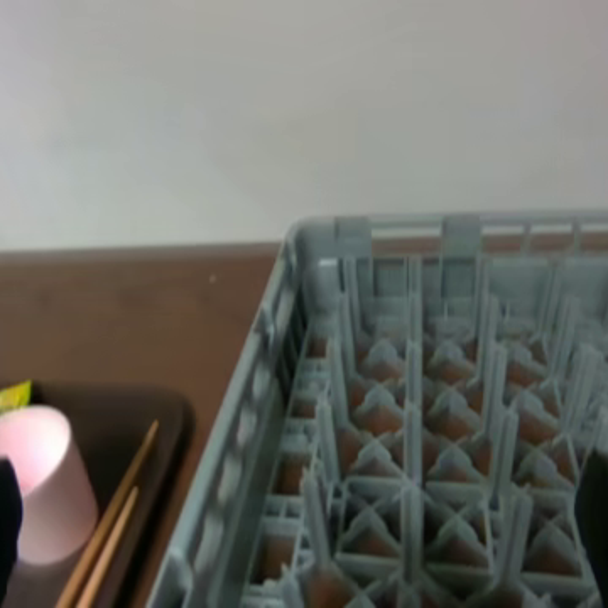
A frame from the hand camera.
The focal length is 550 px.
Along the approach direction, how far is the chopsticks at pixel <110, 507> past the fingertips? Approx. 8.6 in.
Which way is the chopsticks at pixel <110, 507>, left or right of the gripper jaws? Left!
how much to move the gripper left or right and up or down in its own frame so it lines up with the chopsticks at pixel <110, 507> Left by 5.3 in; down by 8.7 in.
